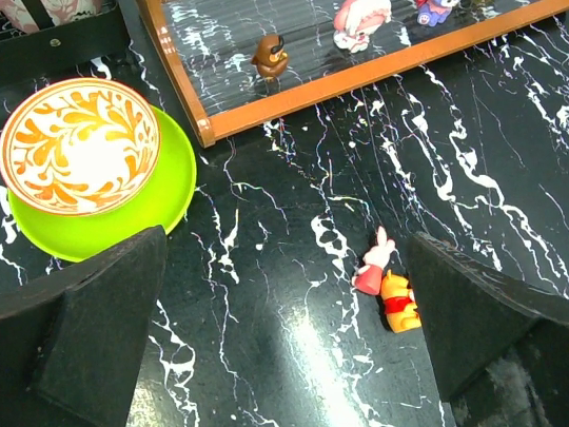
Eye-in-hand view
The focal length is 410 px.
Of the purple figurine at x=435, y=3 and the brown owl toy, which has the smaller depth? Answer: brown owl toy
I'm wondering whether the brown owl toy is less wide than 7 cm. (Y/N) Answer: Y.
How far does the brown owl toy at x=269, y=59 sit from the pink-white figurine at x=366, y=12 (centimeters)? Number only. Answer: 9.9
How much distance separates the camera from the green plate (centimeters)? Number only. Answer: 33.0
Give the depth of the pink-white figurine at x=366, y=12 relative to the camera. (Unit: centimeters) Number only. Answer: 37.0
